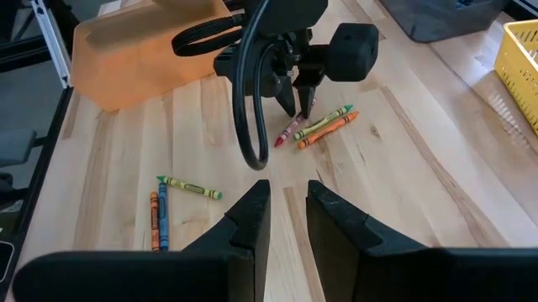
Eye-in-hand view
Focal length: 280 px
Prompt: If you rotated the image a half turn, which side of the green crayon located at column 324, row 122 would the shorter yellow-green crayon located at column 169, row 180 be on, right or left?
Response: Right

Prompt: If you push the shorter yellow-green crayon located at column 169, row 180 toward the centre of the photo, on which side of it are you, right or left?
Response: Left

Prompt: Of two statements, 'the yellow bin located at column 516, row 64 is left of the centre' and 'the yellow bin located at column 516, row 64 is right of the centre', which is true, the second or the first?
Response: The second

